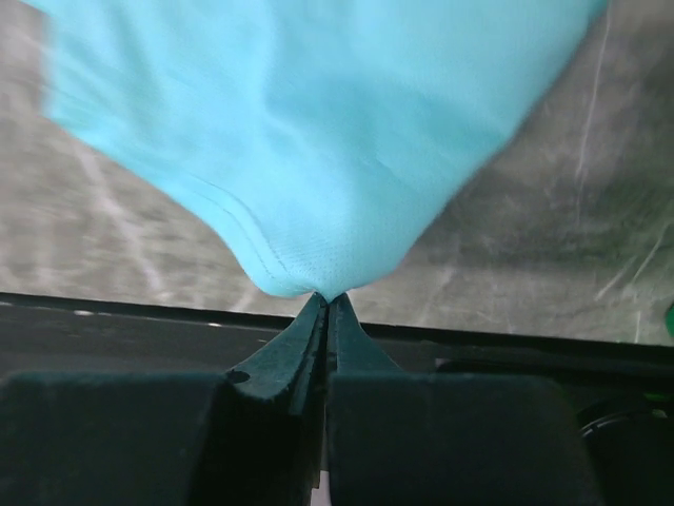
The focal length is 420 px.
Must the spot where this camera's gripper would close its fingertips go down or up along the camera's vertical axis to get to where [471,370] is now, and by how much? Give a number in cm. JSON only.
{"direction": "down", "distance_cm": 4.0}

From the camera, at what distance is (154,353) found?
0.784 feet

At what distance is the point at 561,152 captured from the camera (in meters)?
0.152

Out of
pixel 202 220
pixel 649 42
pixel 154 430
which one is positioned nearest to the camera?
pixel 154 430

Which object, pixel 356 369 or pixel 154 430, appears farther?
pixel 356 369

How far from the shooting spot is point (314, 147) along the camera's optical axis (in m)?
0.161

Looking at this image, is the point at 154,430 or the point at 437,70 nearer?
the point at 154,430

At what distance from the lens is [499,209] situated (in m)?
0.167

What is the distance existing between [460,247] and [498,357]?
0.065m

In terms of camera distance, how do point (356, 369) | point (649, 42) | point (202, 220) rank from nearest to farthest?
1. point (356, 369)
2. point (649, 42)
3. point (202, 220)

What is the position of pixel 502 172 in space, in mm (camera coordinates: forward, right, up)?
(159, 61, 30)

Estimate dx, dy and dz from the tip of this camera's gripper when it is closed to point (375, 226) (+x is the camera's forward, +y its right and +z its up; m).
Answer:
(0.017, 0.017, 0.028)

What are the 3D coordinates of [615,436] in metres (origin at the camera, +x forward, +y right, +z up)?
(0.180, 0.119, -0.082)

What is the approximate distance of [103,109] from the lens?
0.556 ft

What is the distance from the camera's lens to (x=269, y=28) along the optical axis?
14.4 cm

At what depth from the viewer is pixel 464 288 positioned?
7.39 inches

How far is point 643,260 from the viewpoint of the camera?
168mm

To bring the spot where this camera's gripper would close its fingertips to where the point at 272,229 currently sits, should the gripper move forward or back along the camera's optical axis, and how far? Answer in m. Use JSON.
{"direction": "forward", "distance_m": 0.027}

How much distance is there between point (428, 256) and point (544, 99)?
0.075 metres

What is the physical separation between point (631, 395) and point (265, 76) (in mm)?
209

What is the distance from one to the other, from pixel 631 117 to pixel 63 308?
0.287 meters

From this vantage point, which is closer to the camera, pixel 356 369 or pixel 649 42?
pixel 356 369

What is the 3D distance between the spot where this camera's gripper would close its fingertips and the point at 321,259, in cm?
2.2

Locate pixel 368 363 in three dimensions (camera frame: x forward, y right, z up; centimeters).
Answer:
(8.5, 0.5, -2.3)

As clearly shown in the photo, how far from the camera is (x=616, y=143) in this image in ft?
0.485

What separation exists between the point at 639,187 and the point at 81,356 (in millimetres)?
301

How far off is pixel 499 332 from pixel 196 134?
0.163 meters
